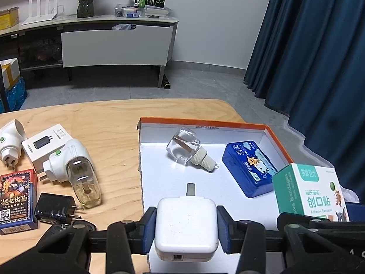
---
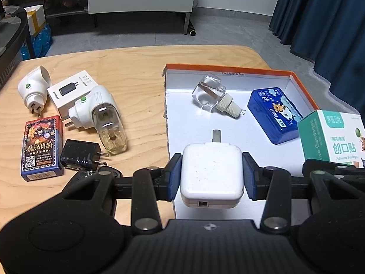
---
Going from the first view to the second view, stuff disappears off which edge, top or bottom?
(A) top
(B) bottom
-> A
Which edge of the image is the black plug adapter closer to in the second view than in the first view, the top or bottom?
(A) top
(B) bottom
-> A
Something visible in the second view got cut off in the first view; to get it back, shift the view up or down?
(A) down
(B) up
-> A
